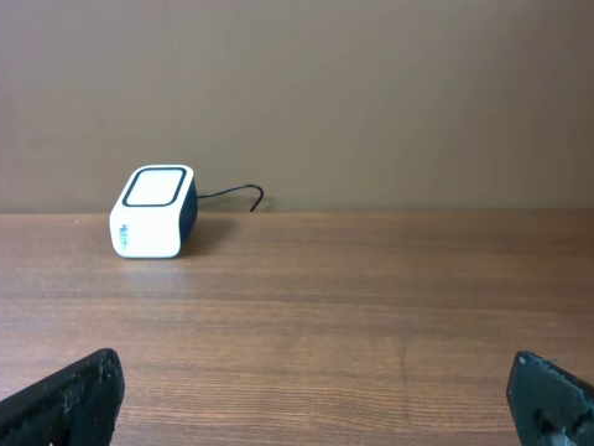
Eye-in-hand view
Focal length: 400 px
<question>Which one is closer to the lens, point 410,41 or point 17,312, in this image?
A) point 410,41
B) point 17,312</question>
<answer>B</answer>
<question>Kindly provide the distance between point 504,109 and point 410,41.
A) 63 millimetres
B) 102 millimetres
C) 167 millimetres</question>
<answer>C</answer>
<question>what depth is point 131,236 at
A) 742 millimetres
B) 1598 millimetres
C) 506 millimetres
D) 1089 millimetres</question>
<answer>C</answer>
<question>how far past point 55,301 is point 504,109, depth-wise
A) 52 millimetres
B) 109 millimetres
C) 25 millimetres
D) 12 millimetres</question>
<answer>B</answer>
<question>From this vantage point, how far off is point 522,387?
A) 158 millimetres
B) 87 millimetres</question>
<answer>B</answer>
